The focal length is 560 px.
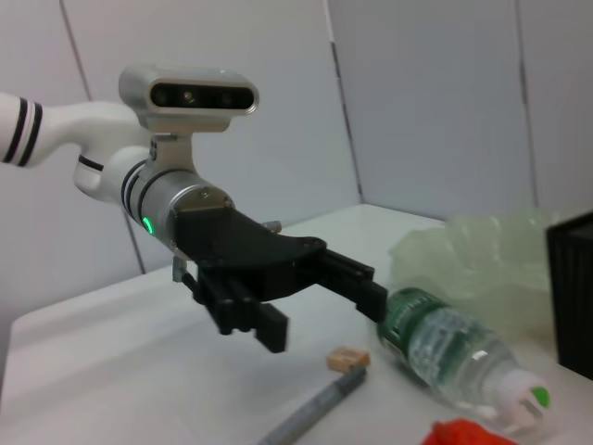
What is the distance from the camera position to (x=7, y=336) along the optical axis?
32.83 inches

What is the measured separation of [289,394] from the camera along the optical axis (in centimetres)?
46.7

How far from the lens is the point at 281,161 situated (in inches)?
38.12

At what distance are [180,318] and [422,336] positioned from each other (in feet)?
1.18

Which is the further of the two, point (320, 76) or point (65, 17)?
point (320, 76)

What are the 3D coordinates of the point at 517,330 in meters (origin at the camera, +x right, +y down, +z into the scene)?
(0.184, 0.092, 0.487)

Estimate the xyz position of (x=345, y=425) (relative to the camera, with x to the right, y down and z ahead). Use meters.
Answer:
(0.031, 0.147, 0.410)

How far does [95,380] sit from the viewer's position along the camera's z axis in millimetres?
568

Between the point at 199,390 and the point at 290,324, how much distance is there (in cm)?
13.0

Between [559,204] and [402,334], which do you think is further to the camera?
[559,204]

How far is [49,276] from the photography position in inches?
33.51

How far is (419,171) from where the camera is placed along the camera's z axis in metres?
0.85

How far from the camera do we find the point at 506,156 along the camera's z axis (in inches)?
26.95

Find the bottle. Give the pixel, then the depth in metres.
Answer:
(454, 344), 0.387 metres

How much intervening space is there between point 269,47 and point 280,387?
614mm

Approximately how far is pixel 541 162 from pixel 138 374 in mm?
490

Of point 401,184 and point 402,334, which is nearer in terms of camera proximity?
point 402,334

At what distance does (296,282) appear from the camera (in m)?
0.34
